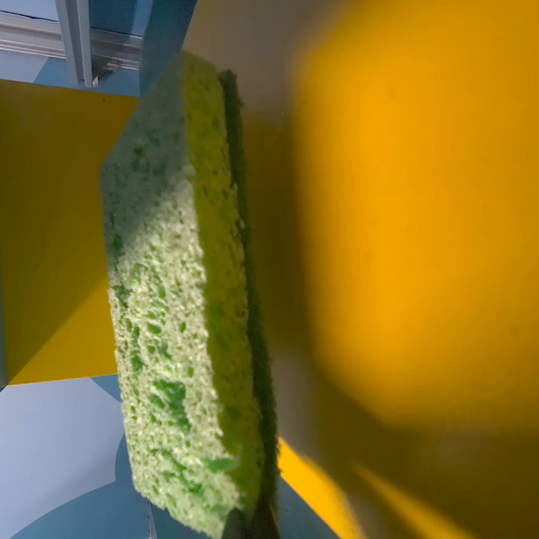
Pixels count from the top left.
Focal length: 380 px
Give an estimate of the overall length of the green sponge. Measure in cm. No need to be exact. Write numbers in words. twelve centimetres
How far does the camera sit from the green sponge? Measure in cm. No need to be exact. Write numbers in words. ten centimetres
